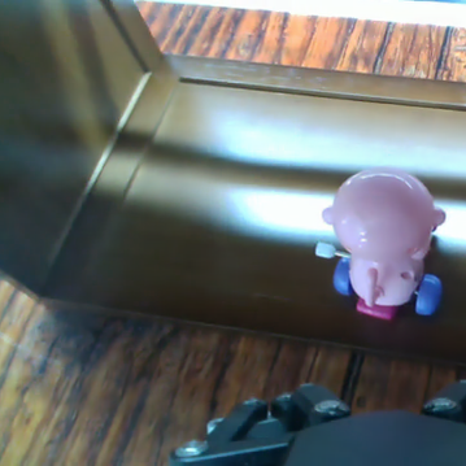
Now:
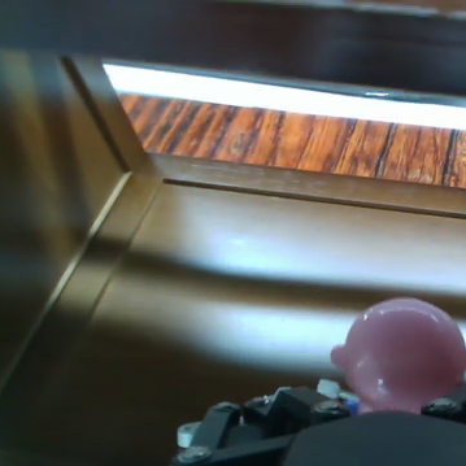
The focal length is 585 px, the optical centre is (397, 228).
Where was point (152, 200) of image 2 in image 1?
[171, 97]
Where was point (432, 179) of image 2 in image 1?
[426, 75]
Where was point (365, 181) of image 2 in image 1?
[362, 76]
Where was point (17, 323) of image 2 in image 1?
[63, 203]
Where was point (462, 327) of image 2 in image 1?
[451, 204]
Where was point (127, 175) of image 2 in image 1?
[148, 75]
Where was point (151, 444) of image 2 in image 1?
[183, 300]
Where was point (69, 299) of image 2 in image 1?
[104, 184]
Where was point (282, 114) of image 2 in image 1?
[286, 16]
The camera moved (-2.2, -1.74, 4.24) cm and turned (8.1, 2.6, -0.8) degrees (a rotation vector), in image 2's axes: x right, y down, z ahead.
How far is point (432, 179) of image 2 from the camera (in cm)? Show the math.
Match in image 1: (426, 75)
Lens distortion: small
Without the rotation = (426, 75) rotated by (-8.1, -2.6, 0.8) degrees = (400, 161)
Shift in x = 400 − 432 = -32 px
Pixels from centre = 400 − 397 = 3 px
Depth = (focal length × move right − pixels from centre × move ahead) ÷ shift = (585 × (-2.2) − 3 × 4.24) ÷ (-32) = (-1287 − 12.72) ÷ (-32) = -1299.72 ÷ (-32) = 40.6 cm
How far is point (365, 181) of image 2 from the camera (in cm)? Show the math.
Match in image 1: (362, 76)
Lens distortion: small
Without the rotation = (362, 76) rotated by (-8.1, -2.6, 0.8) degrees = (338, 161)
Shift in x = 338 − 365 = -27 px
Pixels from centre = 338 − 397 = -59 px
Depth = (focal length × move right − pixels from centre × move ahead) ÷ shift = (585 × (-2.2) − (-59) × 4.24) ÷ (-27) = (-1287 − (-250.16)) ÷ (-27) = -1036.84 ÷ (-27) = 38.4 cm
